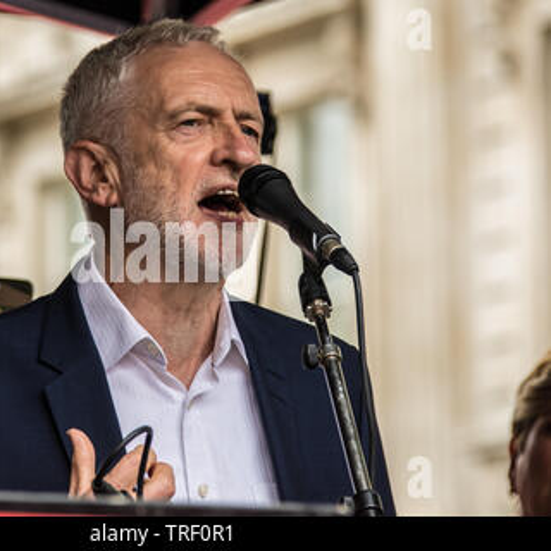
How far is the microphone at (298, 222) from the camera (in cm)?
546.9
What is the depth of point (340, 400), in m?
5.148
